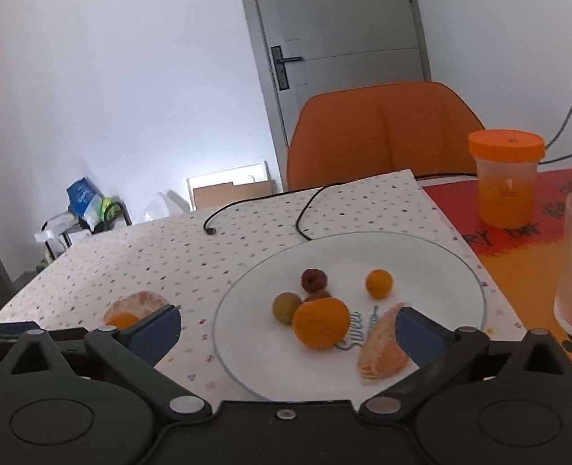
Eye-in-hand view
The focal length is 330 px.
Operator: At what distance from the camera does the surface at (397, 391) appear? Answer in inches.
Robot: About 2.4in
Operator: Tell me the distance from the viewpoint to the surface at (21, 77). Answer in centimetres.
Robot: About 153.6cm
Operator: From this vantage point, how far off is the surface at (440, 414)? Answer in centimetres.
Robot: About 5.1cm
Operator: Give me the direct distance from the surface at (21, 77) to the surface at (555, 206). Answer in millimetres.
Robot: About 2649mm
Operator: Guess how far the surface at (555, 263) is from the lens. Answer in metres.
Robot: About 0.264m
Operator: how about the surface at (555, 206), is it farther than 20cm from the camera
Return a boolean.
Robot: True
